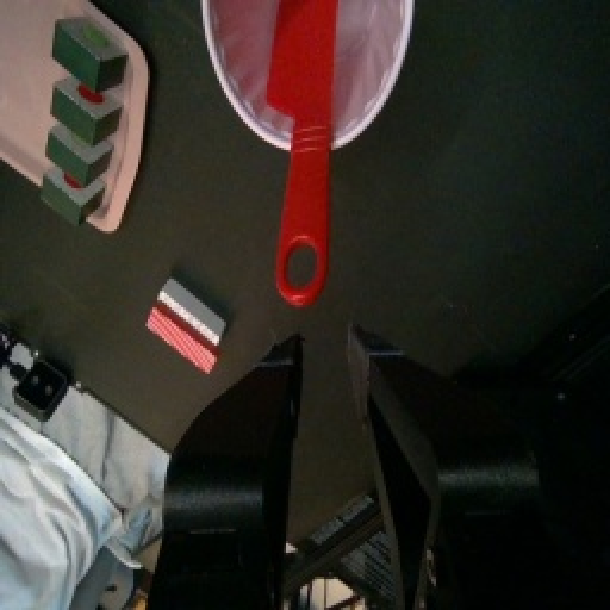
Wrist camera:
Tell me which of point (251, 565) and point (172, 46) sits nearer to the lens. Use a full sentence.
Between point (251, 565) and point (172, 46), the one closer to the camera is point (251, 565).
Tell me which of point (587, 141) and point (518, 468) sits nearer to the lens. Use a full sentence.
Between point (587, 141) and point (518, 468), the one closer to the camera is point (518, 468).
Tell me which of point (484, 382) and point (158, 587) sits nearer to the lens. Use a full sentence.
Between point (484, 382) and point (158, 587), the one closer to the camera is point (158, 587).
